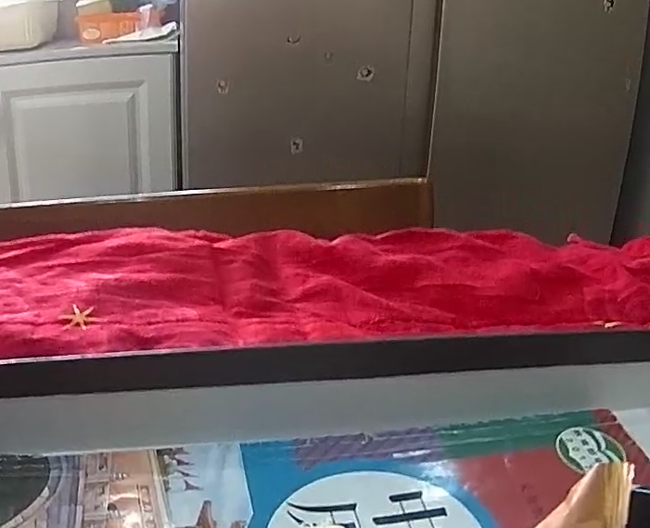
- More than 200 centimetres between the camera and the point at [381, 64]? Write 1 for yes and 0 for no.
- 0
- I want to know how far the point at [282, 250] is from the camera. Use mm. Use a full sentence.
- The distance between the lens and the point at [282, 250] is 416 millimetres.
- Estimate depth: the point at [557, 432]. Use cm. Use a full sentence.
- Measured from the camera, the point at [557, 432] is 26.1 centimetres away.
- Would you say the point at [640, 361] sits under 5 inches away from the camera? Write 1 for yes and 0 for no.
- 0
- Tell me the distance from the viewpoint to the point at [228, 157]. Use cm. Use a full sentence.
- The point at [228, 157] is at a depth of 124.9 centimetres.
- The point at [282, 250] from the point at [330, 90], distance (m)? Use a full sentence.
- A string stretched from the point at [282, 250] to the point at [330, 90] would measure 0.876 metres.
